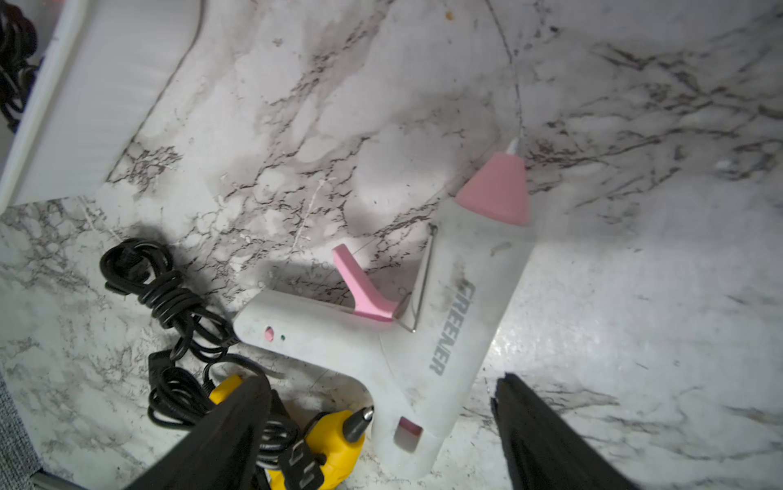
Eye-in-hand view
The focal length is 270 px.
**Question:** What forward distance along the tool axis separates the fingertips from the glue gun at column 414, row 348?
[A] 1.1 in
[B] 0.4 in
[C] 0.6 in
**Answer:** [A]

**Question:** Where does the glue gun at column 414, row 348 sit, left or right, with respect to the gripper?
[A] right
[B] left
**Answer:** [A]

